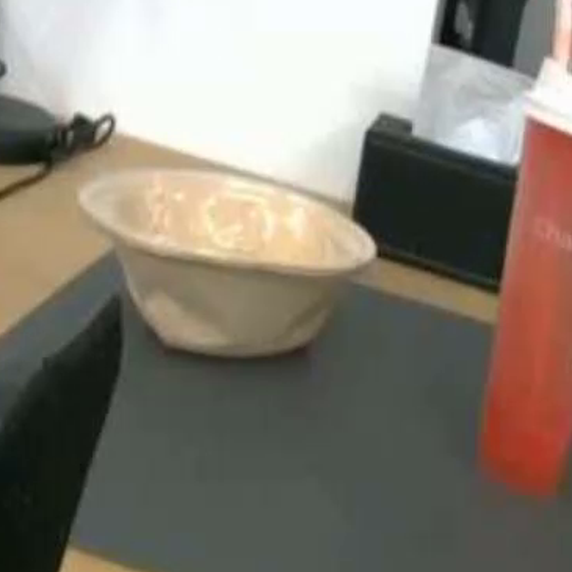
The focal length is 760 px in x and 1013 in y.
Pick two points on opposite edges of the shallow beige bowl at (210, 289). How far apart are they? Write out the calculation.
True span ≈ 13.8 cm
Opposite edges: (195, 350), (238, 178)
Span in pixels = √((238 − 195)² + (350 − 178)²) = 177 px
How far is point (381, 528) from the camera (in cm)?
41.5
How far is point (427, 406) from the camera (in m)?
0.54
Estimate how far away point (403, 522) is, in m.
0.42
